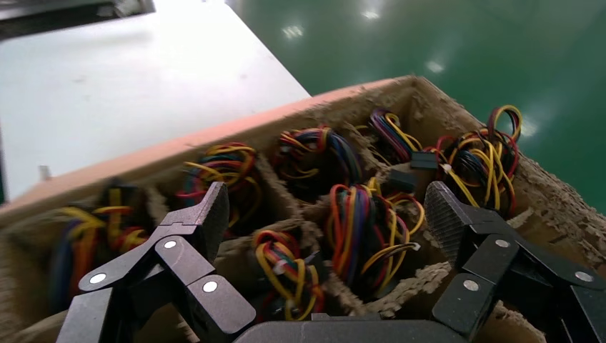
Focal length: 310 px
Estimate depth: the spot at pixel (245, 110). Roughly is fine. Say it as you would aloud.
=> Sixty-five centimetres.
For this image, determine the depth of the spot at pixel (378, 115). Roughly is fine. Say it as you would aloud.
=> Twenty-nine centimetres.
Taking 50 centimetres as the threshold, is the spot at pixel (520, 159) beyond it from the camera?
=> No.
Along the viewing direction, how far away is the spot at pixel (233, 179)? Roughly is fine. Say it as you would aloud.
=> Twenty-six centimetres.
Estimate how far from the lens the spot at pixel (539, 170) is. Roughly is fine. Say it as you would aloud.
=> Twenty-six centimetres.
